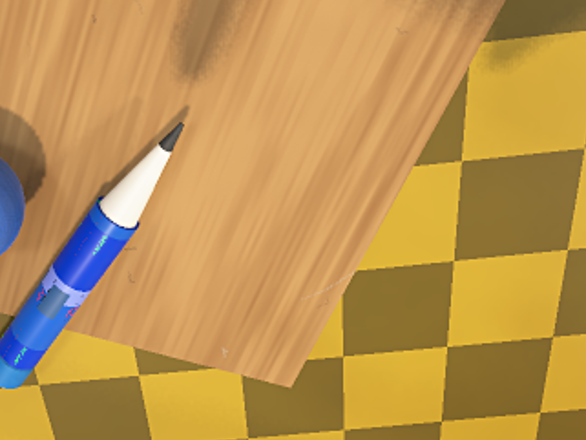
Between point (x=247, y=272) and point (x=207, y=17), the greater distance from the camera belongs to point (x=247, y=272).
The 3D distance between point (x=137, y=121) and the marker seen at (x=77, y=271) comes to 0.05 m.
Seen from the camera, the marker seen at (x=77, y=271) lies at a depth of 0.24 m.
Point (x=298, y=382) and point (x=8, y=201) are 0.15 m apart.
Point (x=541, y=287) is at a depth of 0.30 m.
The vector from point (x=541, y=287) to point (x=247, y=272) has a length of 0.11 m.
